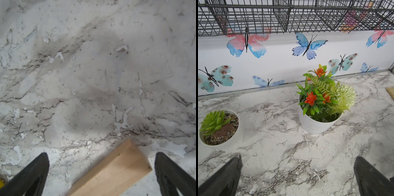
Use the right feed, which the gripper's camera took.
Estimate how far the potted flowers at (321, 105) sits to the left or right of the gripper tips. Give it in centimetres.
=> Right 6.4 centimetres.
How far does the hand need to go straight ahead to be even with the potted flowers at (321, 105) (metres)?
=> 0.181 metres.
